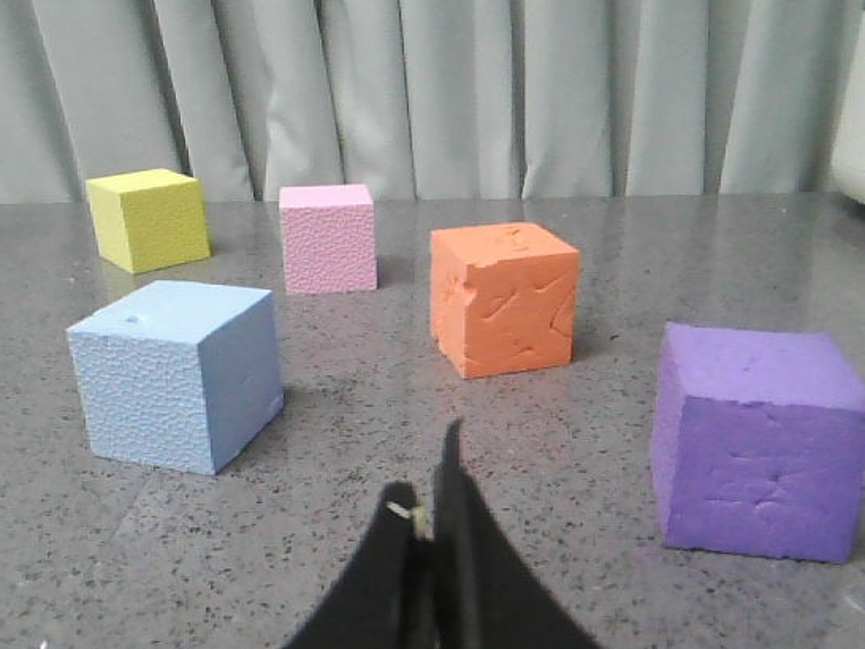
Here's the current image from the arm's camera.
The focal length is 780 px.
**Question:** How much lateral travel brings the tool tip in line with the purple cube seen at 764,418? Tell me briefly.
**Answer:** About 10.5 centimeters right.

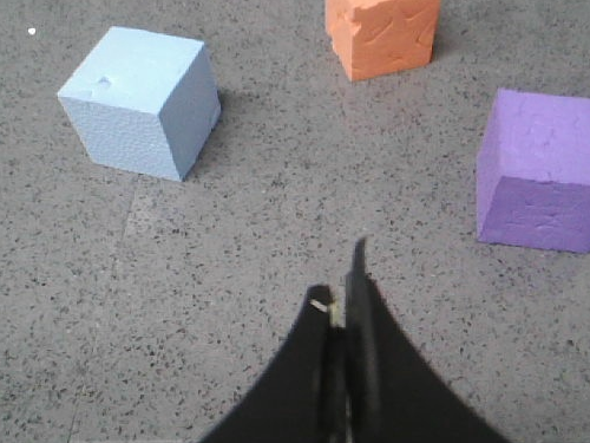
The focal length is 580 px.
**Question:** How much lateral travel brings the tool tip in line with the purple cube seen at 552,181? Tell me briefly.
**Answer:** About 9.8 centimeters right.

